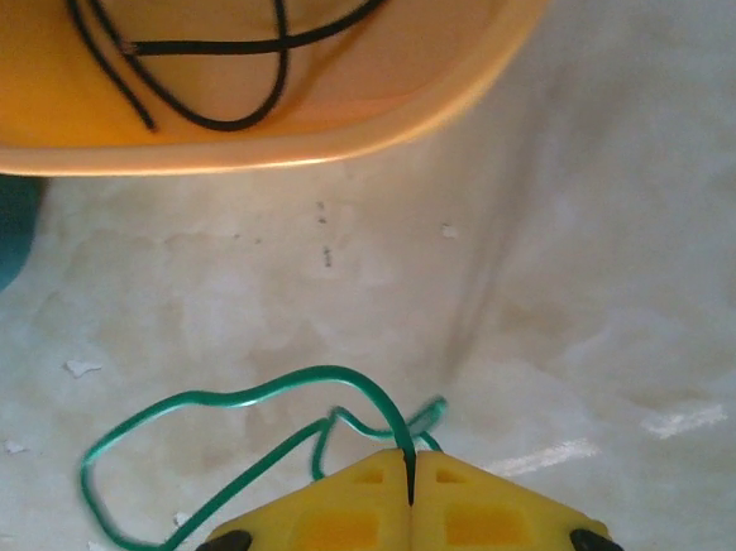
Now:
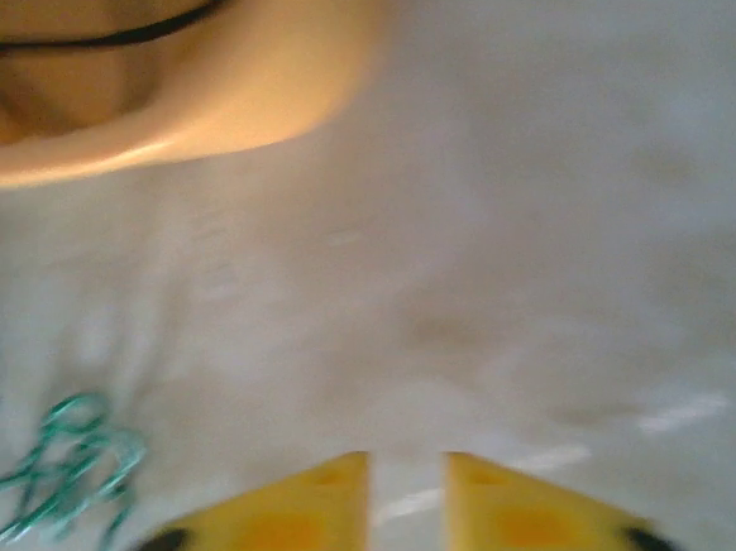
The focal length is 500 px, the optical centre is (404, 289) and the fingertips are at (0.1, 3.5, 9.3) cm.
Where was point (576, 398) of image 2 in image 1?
[647, 384]
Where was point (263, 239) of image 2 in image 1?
[374, 228]
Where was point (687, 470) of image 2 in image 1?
out of view
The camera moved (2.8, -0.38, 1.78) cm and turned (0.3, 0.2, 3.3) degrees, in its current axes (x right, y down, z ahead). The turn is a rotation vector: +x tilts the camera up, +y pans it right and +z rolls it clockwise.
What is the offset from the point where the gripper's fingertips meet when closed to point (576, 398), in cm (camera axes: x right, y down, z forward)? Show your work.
Same point in image 1: (647, 384)
Lens distortion: small
Corrected for the turn = (647, 384) rotated by (-0.3, -0.2, -3.3) degrees = (650, 372)
Shift in x = 650 - 576 = 74 px
Pixels from centre = 650 - 404 = 246 px
Depth = (focal length · move right - pixels from centre · move ahead) / shift = (500 · 2.8 - 246 · 1.78) / 74 = (1400 - 437.88) / 74 = 962.12 / 74 = 13.0 cm
Right of the camera = (x - centre x) · depth / focal length = (576 - 404) · 13.0 / 500 = 4.5 cm
Down from the camera = (y - centre y) · depth / focal length = (398 - 289) · 13.0 / 500 = 2.8 cm
Offset = (right, down, depth) - fingertips = (4.5, 2.8, 13.0) - (0.1, 3.5, 9.3) = (4.4, -0.7, 3.7) cm
Would closing now pinch that exact spot? no
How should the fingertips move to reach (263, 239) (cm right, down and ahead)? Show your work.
Same point in image 1: (374, 228)
Lens distortion: small
Corrected for the turn = (374, 228) rotated by (-0.3, -0.2, -3.3) degrees = (369, 233)
Shift in x = 369 - 263 = 106 px
Pixels from centre = 369 - 404 = -35 px
Depth = (focal length · move right - pixels from centre · move ahead) / shift = (500 · 2.8 - (-35) · 1.78) / 106 = (1400 - (-62.3)) / 106 = 1462.3 / 106 = 13.8 cm
Right of the camera = (x - centre x) · depth / focal length = (263 - 404) · 13.8 / 500 = -3.9 cm
Down from the camera = (y - centre y) · depth / focal length = (239 - 289) · 13.8 / 500 = -1.4 cm
Offset = (right, down, depth) - fingertips = (-3.9, -1.4, 13.8) - (0.1, 3.5, 9.3) = (-4.0, -4.9, 4.5) cm
Would closing now pinch that exact spot? no
